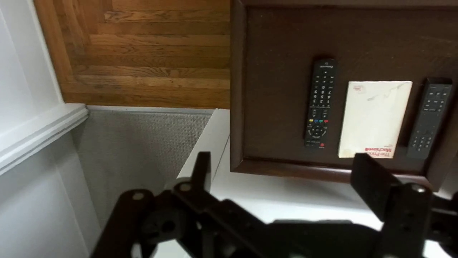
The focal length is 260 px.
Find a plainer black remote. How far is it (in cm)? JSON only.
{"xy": [430, 118], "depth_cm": 54.9}
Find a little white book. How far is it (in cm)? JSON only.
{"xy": [375, 118], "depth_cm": 58.3}
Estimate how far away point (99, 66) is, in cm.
144.5
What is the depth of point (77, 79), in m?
1.51
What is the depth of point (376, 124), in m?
0.59
